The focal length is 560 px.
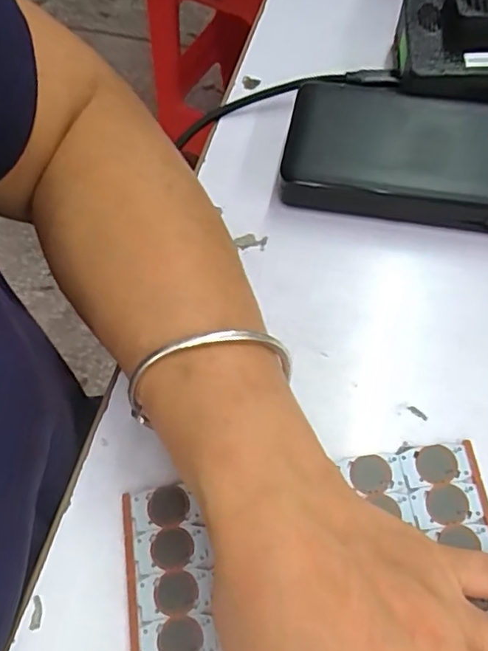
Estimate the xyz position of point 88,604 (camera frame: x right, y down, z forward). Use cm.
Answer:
(-6.5, 11.6, 22.2)

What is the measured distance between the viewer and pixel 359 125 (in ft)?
1.050

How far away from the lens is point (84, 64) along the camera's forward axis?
0.270 metres

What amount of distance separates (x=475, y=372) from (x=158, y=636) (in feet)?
0.625

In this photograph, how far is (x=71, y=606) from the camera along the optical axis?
0.223m

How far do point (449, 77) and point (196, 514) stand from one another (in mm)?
274

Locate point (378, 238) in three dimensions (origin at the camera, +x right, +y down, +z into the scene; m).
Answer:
(0.075, -0.046, 0.312)

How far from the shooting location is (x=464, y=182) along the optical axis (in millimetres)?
294

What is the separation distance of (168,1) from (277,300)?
921mm

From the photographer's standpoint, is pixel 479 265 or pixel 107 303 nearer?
pixel 107 303

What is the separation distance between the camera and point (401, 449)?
247 millimetres

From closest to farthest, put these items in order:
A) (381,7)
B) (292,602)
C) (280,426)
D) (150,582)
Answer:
1. (292,602)
2. (280,426)
3. (150,582)
4. (381,7)

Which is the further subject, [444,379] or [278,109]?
[278,109]

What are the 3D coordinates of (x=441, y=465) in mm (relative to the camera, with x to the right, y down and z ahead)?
(90, 64, 242)

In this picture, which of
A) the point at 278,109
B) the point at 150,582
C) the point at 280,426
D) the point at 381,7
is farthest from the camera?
the point at 381,7

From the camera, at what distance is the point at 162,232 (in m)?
0.237

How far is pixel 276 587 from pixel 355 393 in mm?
112

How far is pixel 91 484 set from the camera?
0.248 meters

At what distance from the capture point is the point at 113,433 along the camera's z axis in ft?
0.851

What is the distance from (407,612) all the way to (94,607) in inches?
5.01

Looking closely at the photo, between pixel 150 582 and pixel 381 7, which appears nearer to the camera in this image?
pixel 150 582

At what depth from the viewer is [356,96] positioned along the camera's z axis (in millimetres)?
326

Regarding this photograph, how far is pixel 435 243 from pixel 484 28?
12.9 cm
